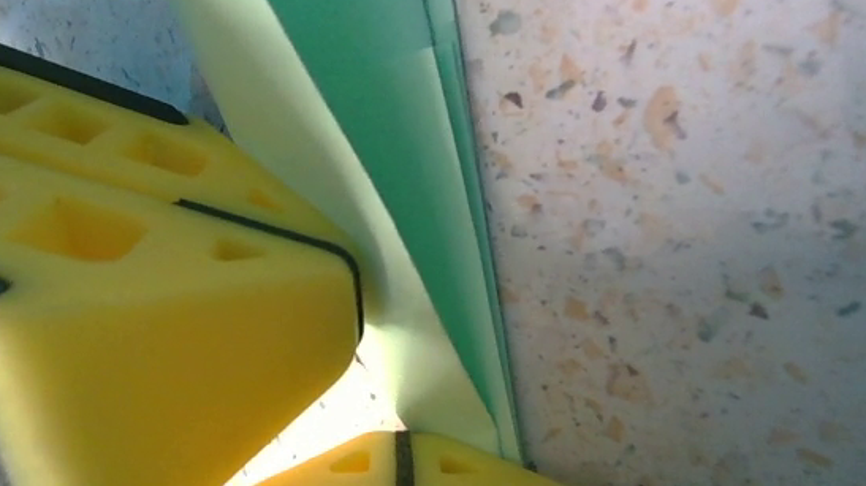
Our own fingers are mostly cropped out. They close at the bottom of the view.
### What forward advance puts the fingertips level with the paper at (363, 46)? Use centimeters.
Still 0.7 centimetres.

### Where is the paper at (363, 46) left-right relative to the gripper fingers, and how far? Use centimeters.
0.6 centimetres left or so.

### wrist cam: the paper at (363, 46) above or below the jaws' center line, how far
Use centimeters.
6.0 centimetres up in the wrist view.

